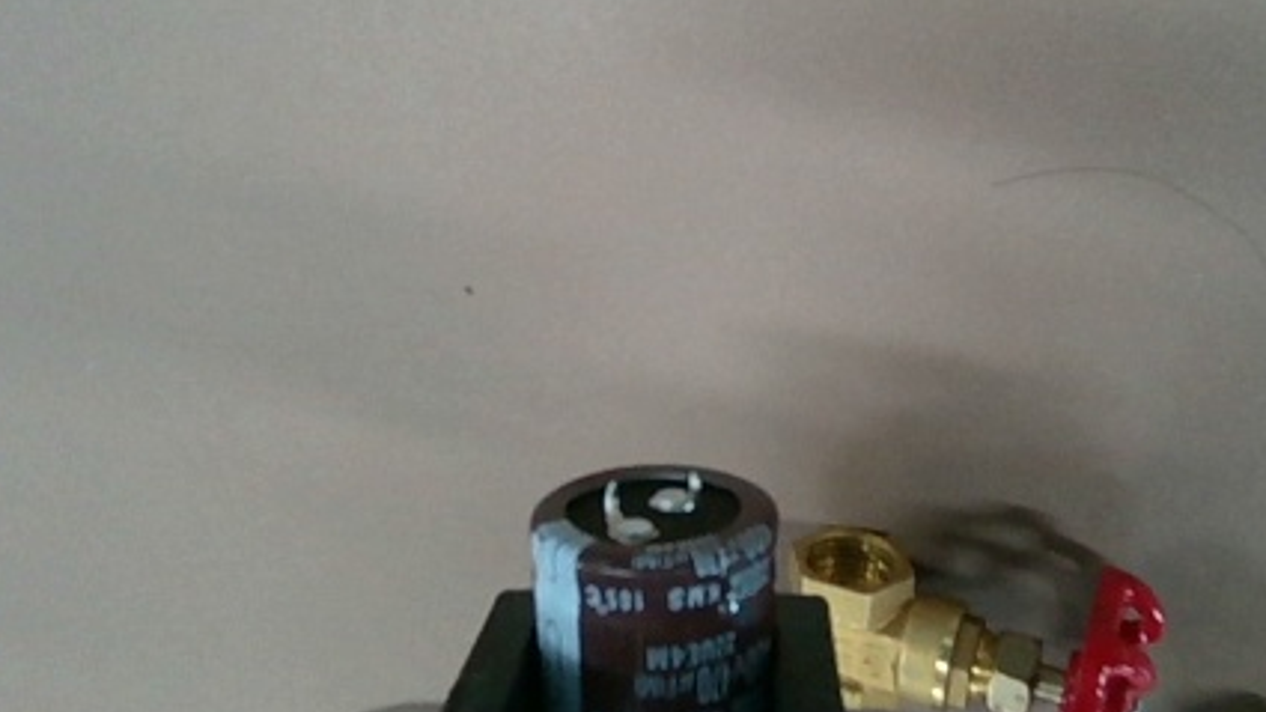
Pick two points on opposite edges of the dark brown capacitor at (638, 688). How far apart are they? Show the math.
Physical size ≈ 2.7 cm
Edges: (546, 688), (773, 688)
Size in the image = 773 - 546 = 227 px
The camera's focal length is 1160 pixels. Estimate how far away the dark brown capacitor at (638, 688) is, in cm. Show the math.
Depth = focal length · physical size / size in the image = 1160 · 2.7 / 227 = 13.8 cm
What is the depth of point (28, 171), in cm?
25.4
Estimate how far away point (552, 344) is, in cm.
24.8
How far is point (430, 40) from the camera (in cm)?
23.3
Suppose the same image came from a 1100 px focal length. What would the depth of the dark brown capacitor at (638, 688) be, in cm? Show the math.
Depth = focal length · physical size / size in the image = 1100 · 2.7 / 227 = 13.1 cm
